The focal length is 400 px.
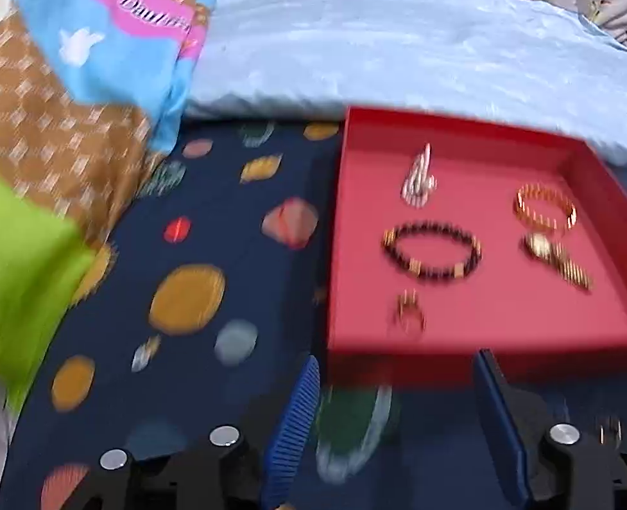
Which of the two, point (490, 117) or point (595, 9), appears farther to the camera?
point (595, 9)

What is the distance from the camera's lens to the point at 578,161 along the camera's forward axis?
319 millimetres

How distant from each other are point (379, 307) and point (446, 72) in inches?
13.65

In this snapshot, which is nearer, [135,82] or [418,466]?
[418,466]

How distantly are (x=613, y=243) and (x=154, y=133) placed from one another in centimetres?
42.8

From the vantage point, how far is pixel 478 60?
48.6 centimetres

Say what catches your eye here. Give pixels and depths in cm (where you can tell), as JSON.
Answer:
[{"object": "gold ring", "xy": [407, 318]}, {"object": "gold watch", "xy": [557, 260], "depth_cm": 25.6}, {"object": "gold bangle", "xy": [544, 210]}, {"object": "dark bead bracelet", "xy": [432, 257]}, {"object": "light blue pillow", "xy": [425, 45], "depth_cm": 51.1}, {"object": "monkey-print quilt", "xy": [8, 0]}]

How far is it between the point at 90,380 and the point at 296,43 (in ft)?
1.48

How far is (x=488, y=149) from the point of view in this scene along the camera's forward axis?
0.34m

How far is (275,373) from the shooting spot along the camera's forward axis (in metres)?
0.21

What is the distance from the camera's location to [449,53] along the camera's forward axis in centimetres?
49.3

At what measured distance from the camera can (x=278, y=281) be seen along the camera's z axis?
256 mm

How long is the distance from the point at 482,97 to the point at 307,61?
207mm

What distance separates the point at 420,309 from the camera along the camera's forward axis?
237mm

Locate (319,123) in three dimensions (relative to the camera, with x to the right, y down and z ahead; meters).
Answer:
(0.003, -0.139, 0.403)

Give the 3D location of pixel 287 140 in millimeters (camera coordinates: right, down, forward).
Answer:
(-28, -112, 379)

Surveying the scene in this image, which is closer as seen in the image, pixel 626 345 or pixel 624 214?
pixel 626 345

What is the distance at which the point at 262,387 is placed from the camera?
205 mm
